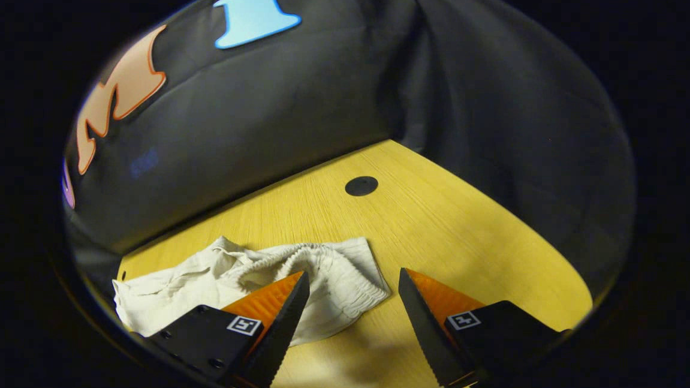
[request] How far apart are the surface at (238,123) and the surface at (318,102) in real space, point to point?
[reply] Just about 155 mm.
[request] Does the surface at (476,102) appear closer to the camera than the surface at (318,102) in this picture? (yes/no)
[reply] No.
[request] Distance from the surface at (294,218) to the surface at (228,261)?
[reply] roughly 127 mm
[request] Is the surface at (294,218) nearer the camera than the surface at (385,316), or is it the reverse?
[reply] The closer one is the surface at (385,316).
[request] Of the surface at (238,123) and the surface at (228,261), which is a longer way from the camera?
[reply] The farther one is the surface at (238,123).
